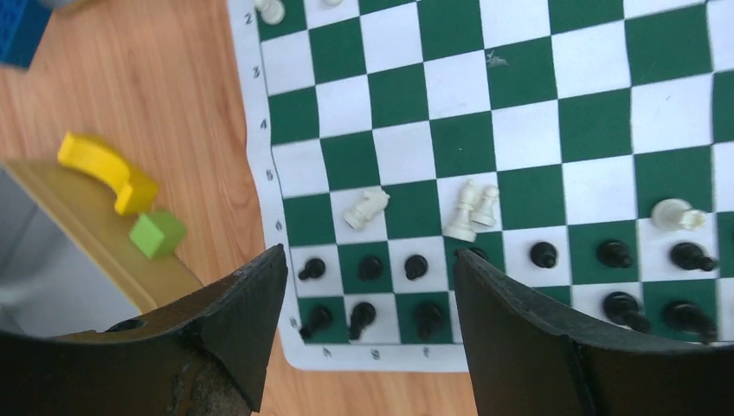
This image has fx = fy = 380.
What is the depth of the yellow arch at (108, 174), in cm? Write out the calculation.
True size ≈ 8.2 cm
Edges: (64, 138), (149, 208)
Size in the image = √((149 − 64)² + (208 − 138)²) = 110 px
Depth = focal length × true size / size in the image = 380 × 8.2 / 110 = 28.3 cm
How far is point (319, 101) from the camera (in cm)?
25.4
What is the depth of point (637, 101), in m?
0.205
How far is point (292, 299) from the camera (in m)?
0.279
